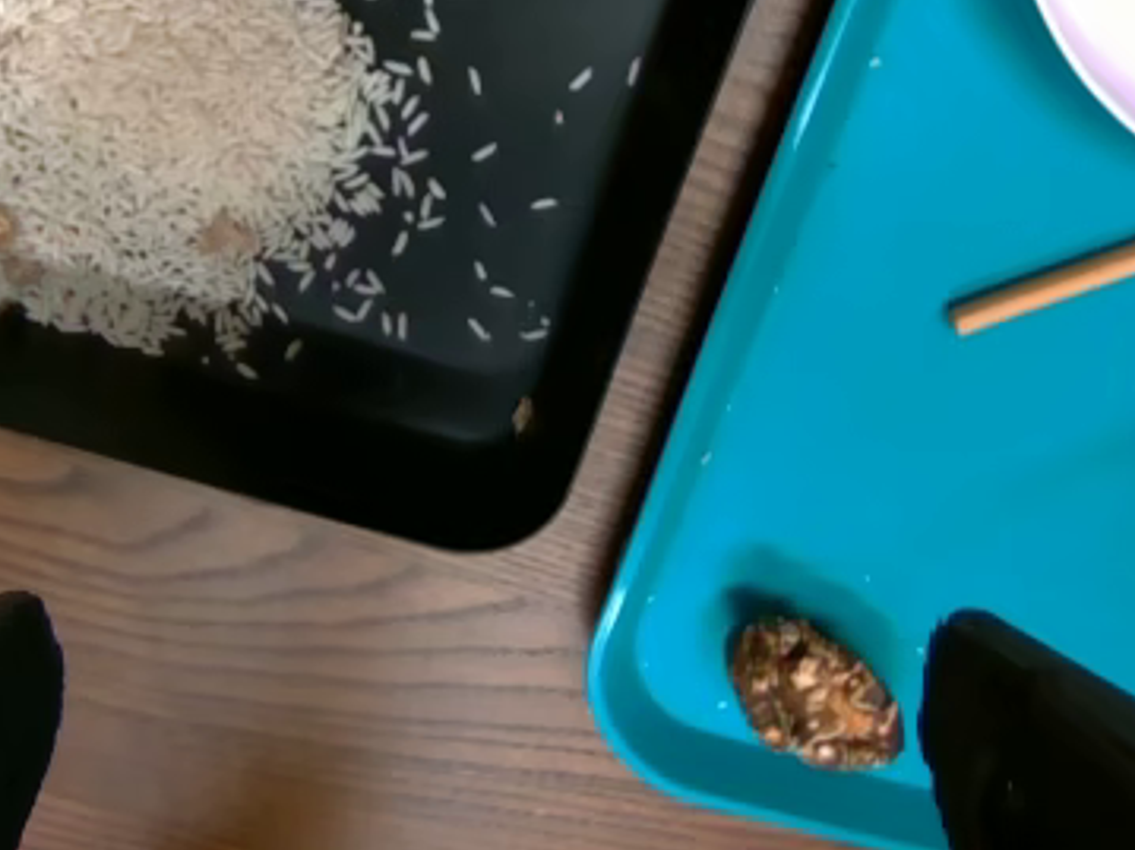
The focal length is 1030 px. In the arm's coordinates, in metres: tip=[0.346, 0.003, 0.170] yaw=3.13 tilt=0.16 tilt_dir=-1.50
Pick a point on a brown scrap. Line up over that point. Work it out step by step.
Brown scrap: pixel (820, 709)
Going straight down, the gripper lands at: (502, 219)
Gap right in the picture ≈ 0.089 m
Gap up in the picture ≈ -0.130 m
Picture right, in the arm's axes = (cos(yaw), sin(yaw)) = (cos(3.13), sin(3.13)) = (-1.000, 0.012)
Picture up, in the arm's axes = (-sin(yaw), cos(yaw)) = (-0.012, -1.000)
Move = gap right × picture right + gap up × picture up = 0.089 × (-1.000, 0.012) + (-0.130) × (-0.012, -1.000) = (-0.087, 0.131) m
Target = tip + move = (0.346, 0.003) + (-0.087, 0.131) = (0.259, 0.134) m
Length of the move = √((-0.087)² + 0.131²) = 0.157 m
Lined up before the move (within 0.02 m)? 0.157 ≥ 0.02, so no
